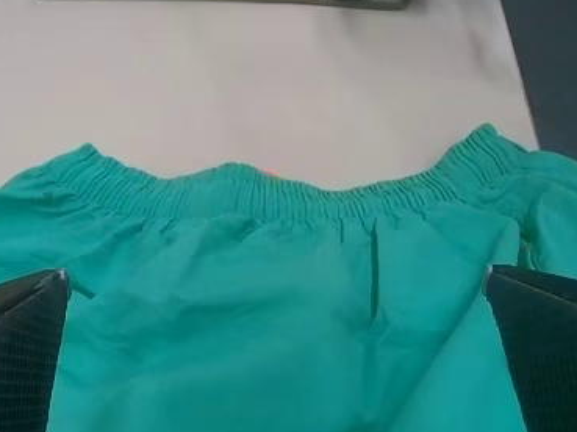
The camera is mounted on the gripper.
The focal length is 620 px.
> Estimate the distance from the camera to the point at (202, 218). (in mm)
It's roughly 271 millimetres from the lens.
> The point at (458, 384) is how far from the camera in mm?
215 millimetres or so.
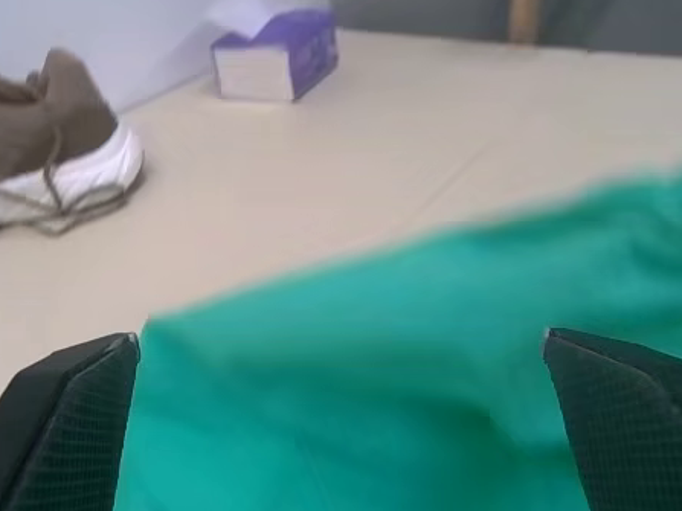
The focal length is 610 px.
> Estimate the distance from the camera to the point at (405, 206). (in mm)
It's roughly 436 millimetres from the lens.
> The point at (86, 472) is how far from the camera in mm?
73 millimetres or so.
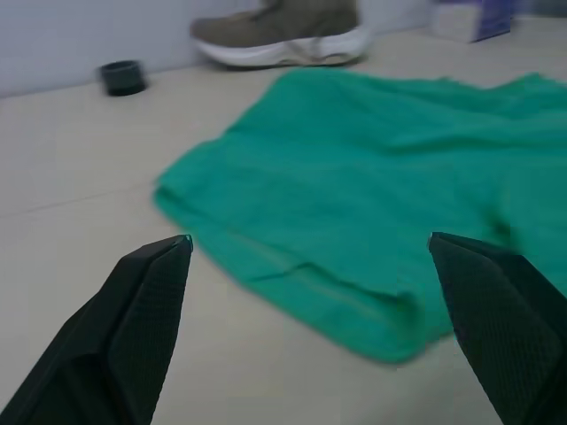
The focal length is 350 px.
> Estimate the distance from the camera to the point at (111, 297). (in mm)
It's roughly 66 millimetres from the lens.
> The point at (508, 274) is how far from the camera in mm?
69 millimetres or so.
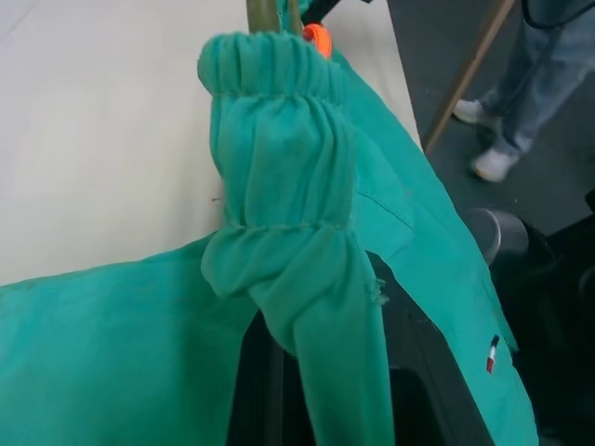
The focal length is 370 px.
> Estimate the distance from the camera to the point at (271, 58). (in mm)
It's roughly 65 millimetres from the lens.
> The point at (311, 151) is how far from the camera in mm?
64 millimetres or so.
